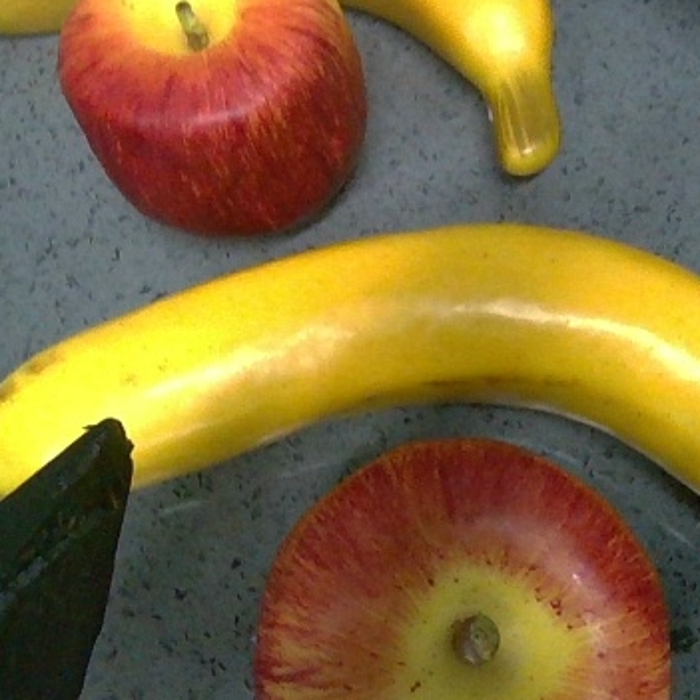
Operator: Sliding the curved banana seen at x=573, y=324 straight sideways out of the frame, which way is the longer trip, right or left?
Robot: Left
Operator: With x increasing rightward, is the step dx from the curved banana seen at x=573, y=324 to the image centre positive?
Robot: No
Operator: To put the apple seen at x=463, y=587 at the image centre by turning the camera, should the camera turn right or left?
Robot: Right
